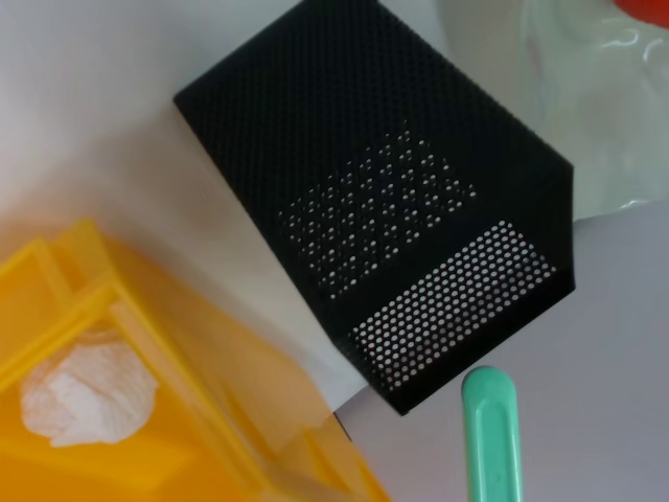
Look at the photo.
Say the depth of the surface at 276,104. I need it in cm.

approximately 19.4 cm

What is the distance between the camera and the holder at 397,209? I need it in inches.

approximately 6.3 in

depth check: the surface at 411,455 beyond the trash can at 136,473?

yes

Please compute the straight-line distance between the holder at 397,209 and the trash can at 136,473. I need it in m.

approximately 0.269 m

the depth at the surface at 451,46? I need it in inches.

approximately 10.3 in

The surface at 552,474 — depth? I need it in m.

approximately 0.379 m

